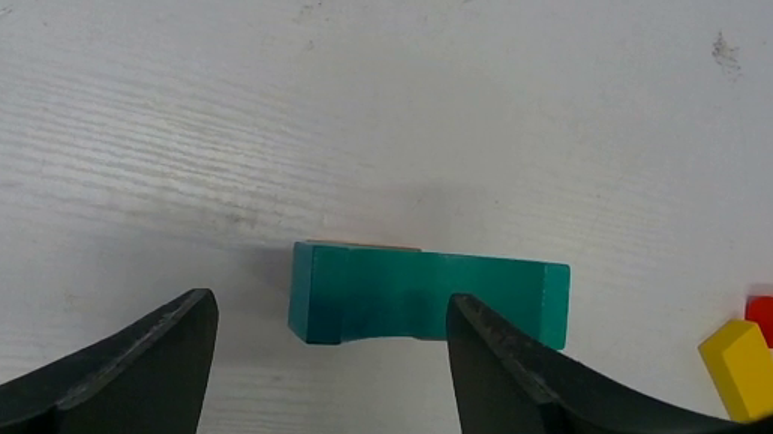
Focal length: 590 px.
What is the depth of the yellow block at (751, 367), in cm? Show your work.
Real span ≈ 2.8 cm
Edges: (714, 384), (772, 358)
Apparent span = sqrt((772 - 714)^2 + (384 - 358)^2) = 64 px
Distance from the camera = focal length * real span / apparent span = 590 * 2.8 / 64 = 25.8 cm
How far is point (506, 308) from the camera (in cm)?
16.1
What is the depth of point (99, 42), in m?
0.194
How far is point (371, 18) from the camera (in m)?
0.221
